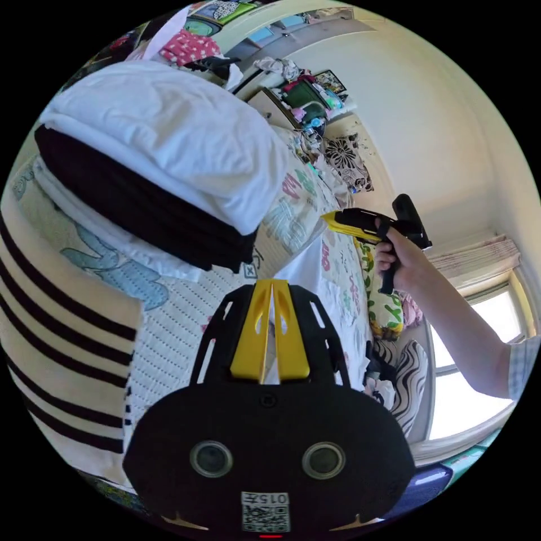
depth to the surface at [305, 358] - 6.6 cm
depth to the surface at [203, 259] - 14.1 cm
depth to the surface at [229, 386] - 4.9 cm
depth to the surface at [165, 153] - 6.9 cm
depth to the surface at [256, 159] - 11.4 cm
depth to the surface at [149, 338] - 13.3 cm
